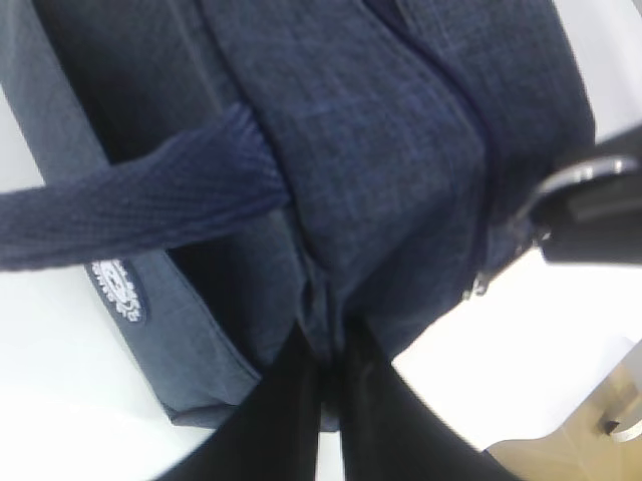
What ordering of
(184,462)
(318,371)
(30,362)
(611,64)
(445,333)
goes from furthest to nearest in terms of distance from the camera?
1. (611,64)
2. (445,333)
3. (30,362)
4. (318,371)
5. (184,462)

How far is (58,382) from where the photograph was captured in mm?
206

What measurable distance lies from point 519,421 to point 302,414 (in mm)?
262

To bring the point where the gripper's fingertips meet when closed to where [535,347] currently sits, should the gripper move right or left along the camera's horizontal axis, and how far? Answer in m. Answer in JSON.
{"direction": "right", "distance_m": 0.132}

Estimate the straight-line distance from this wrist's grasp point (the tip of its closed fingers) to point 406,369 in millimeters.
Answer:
165

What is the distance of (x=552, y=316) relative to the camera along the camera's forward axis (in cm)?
32.3

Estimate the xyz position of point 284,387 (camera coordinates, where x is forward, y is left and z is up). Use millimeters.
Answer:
(86, 6, -28)

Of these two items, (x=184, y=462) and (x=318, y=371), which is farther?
(x=318, y=371)

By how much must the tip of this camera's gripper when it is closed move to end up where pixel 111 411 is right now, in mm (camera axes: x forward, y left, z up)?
(91, 91, -48)

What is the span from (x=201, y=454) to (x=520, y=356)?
281 millimetres

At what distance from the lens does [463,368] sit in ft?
0.943

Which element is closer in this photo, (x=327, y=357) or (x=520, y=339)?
(x=327, y=357)

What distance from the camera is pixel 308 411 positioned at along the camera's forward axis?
0.271ft

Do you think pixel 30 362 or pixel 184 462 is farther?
pixel 30 362

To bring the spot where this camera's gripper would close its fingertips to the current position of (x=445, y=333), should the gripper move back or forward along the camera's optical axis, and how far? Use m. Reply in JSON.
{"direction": "forward", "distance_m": 0.166}

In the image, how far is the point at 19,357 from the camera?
0.202 meters

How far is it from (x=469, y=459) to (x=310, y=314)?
43 millimetres

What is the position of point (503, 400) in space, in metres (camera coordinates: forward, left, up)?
(0.294, -0.107, -0.104)

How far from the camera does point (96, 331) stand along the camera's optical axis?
0.216 m

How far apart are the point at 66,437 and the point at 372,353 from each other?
16.7 cm

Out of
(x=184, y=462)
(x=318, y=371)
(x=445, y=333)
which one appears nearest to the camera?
(x=184, y=462)

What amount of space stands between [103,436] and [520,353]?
9.25 inches

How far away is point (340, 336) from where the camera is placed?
105mm

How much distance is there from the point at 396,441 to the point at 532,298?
28.0 cm

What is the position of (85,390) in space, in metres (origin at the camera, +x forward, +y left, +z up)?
(0.209, 0.099, -0.070)

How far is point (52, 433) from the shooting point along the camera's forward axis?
0.201 metres

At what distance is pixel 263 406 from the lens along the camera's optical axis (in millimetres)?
80
